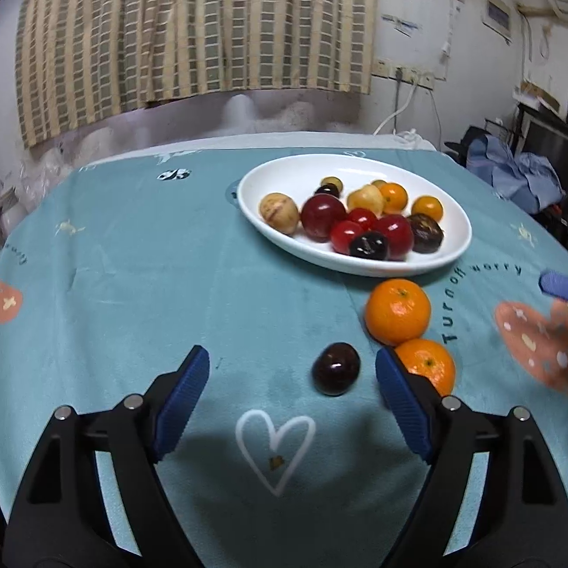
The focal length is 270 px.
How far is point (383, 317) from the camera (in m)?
0.157
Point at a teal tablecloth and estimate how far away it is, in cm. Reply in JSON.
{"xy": [117, 271], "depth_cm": 21.1}
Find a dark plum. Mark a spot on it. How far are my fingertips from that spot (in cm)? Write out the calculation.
Where the fingertips would meet: at (290, 347), depth ~ 13.1 cm
Dark plum: at (336, 369), depth ~ 13.5 cm
Forward = object depth - fingertip depth = 13.5 - 13.1 = 0.4 cm
Right of the fingertips ~ 2.4 cm
Down from the fingertips ~ 1.4 cm
Straight-line distance = sqrt(forward**2 + right**2 + down**2) = sqrt(0.4**2 + 2.4**2 + 1.4**2) = 2.8 cm
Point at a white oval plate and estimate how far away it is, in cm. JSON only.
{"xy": [274, 238], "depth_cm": 20.4}
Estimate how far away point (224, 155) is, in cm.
43.9
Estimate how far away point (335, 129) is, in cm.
100.1
